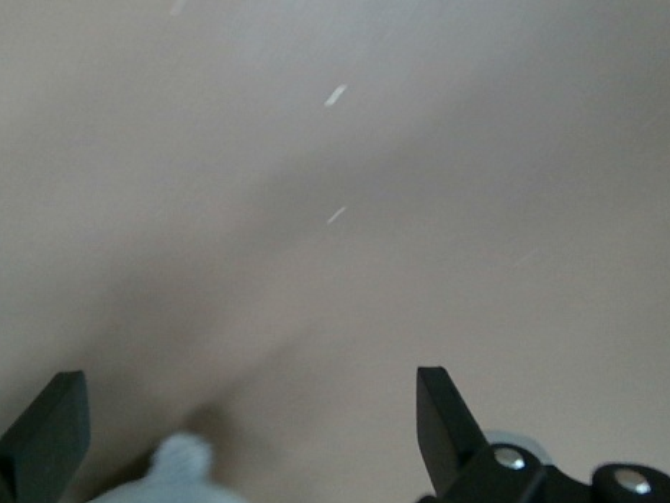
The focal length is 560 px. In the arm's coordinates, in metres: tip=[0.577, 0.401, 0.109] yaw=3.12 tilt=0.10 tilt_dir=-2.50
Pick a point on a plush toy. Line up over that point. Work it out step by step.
Plush toy: at (172, 479)
Where the gripper would land: (248, 286)
Error right in the image: about -0.037 m
Error up in the image: about -0.086 m
Image right, in the arm's axes = (cos(yaw), sin(yaw)) = (cos(3.12), sin(3.12)) = (-1.000, 0.022)
Image up, in the arm's axes = (-sin(yaw), cos(yaw)) = (-0.022, -1.000)
Move = error right * image right + error up * image up = -0.037 * (-1.000, 0.022) + (-0.086) * (-0.022, -1.000) = (0.039, 0.085) m
Target = tip + move = (0.577, 0.401) + (0.039, 0.085) = (0.616, 0.486) m
Distance to move = sqrt(0.039^2 + 0.085^2) = 0.094 m
Lined up before moving (within 0.02 m)? 0.094 >= 0.02, so no
